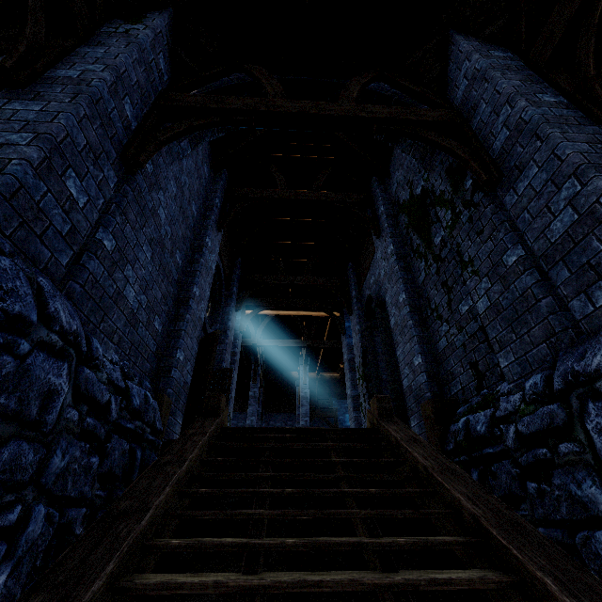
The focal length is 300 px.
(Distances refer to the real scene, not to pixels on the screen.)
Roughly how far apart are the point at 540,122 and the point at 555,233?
1201 mm

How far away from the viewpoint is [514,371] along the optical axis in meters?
3.30

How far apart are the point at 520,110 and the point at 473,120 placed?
946 millimetres

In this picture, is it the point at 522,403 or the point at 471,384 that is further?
the point at 471,384

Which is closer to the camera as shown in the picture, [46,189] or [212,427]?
[46,189]

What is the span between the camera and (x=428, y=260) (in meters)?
6.02

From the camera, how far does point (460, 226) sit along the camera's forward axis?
4.43 meters

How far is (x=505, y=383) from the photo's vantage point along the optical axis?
3.61m

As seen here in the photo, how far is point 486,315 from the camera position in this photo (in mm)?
3789

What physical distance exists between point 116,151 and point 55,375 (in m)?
2.50

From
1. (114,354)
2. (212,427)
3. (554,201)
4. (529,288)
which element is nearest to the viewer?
(554,201)

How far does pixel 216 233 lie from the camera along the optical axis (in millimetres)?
8008

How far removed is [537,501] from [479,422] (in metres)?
1.04

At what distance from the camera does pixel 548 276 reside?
9.68 feet

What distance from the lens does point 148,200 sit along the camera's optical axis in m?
4.06

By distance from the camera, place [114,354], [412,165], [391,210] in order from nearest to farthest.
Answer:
1. [114,354]
2. [412,165]
3. [391,210]

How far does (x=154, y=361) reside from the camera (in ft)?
16.7

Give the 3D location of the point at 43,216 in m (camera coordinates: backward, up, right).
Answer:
(-2.34, 0.65, -2.00)

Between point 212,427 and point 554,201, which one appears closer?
point 554,201

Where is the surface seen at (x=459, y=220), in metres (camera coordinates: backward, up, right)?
(-4.46, 1.19, 2.35)

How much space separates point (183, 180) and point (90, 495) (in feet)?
18.4

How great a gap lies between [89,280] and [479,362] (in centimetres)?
496

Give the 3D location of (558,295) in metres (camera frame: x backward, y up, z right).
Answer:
(-2.94, 0.05, 2.51)
